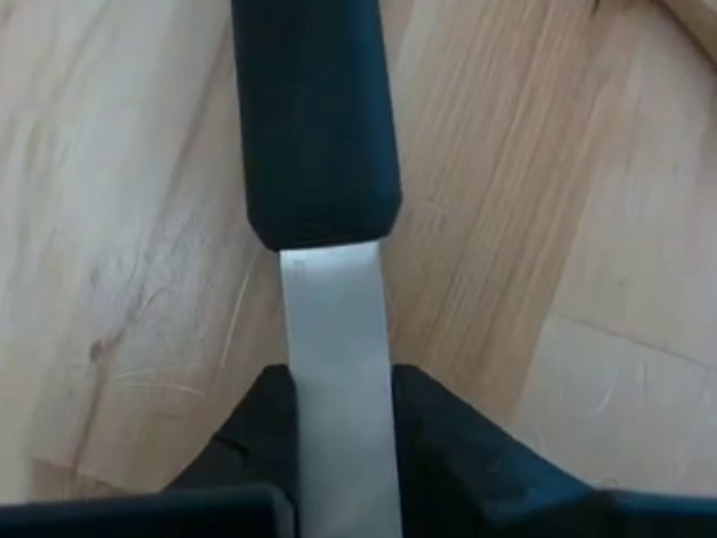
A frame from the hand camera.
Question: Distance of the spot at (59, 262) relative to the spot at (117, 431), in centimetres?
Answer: 3.4 cm

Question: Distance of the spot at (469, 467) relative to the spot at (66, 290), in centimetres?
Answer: 8.0 cm

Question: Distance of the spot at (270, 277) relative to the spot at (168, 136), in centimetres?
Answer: 3.3 cm

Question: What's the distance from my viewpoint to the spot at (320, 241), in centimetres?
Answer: 10.3 cm

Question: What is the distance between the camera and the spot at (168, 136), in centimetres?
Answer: 11.2 cm

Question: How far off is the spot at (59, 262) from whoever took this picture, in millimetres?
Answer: 109 mm

